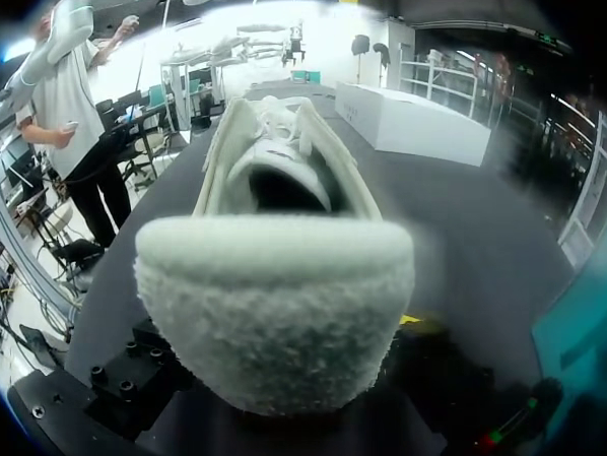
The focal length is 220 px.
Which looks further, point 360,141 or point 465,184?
point 360,141

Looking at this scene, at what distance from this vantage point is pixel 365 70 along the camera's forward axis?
345.4cm

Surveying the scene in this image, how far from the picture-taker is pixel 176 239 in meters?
0.040

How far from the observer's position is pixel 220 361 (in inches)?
1.82

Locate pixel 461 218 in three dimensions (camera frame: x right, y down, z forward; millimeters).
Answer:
(191, -12, 208)

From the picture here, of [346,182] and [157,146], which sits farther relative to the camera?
[157,146]

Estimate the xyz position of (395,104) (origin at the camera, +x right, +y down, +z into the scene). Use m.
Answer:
(0.153, -0.203, 0.286)

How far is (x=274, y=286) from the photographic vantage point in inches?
1.66

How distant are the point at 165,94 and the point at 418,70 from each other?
4.449 meters

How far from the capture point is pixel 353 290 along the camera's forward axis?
1.75 inches

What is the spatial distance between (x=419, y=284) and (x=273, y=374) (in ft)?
0.450

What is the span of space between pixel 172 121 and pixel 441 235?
7.371ft

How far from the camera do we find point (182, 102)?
1.553 metres

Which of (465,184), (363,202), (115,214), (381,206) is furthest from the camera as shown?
(115,214)

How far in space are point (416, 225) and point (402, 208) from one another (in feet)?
0.094

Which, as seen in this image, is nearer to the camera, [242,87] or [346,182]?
[346,182]

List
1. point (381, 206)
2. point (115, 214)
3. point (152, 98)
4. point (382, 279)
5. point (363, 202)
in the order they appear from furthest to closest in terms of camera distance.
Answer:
point (152, 98) > point (115, 214) > point (381, 206) > point (363, 202) > point (382, 279)

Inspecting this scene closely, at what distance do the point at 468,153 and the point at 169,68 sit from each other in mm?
2177

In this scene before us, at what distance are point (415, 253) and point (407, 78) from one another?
5032 mm

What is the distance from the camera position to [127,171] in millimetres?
1789

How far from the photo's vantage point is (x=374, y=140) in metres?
0.347

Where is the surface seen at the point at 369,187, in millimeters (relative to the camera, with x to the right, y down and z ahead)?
(81, -49, 248)

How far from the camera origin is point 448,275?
0.489 feet
